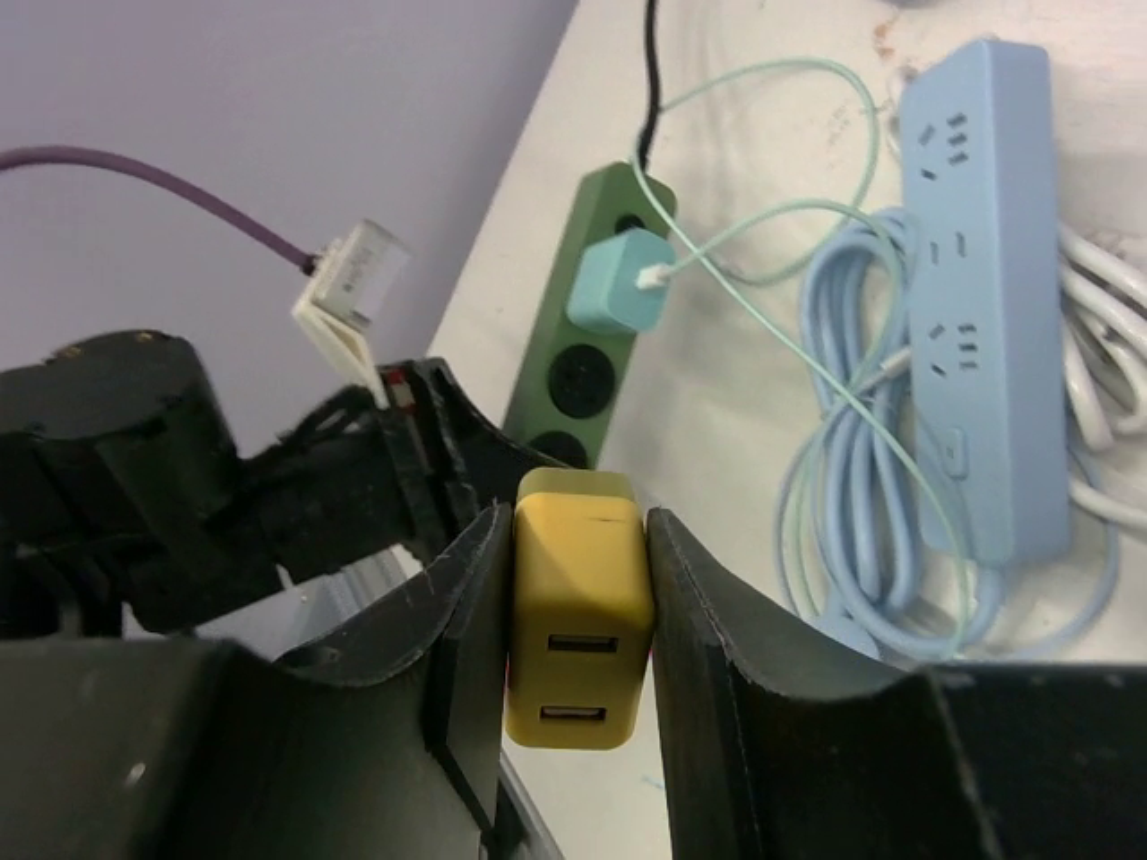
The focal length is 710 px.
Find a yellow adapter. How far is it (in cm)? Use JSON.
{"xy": [583, 592], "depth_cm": 12.5}
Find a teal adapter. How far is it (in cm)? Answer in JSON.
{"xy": [606, 303], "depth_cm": 30.4}
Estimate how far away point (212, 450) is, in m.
0.24
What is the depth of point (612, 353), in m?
0.35
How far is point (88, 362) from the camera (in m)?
0.23
